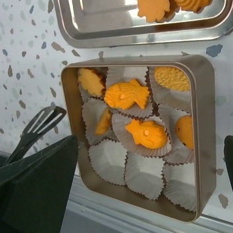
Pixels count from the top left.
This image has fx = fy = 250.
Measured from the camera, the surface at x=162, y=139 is 31.8 centimeters away.
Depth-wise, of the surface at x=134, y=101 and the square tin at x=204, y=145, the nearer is the square tin at x=204, y=145.
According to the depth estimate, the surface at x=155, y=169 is 36.0 centimeters from the camera.
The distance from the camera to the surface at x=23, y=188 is 9.3 centimeters.
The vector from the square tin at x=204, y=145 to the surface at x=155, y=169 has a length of 11.3 centimeters.
